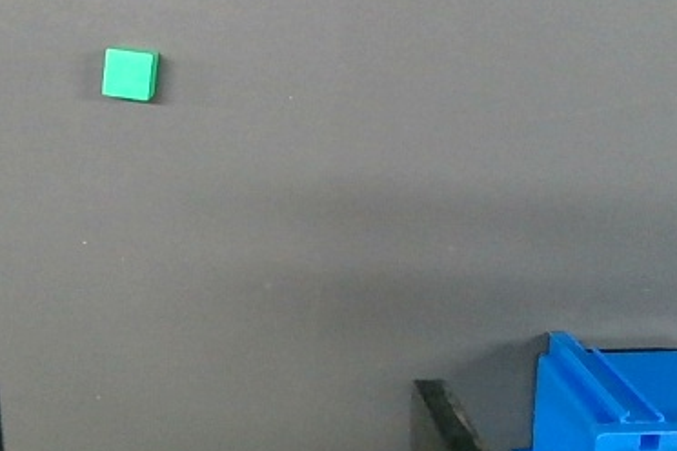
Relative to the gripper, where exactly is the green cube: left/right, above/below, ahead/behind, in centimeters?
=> Left 8.2 cm, up 9.8 cm, forward 38.1 cm.
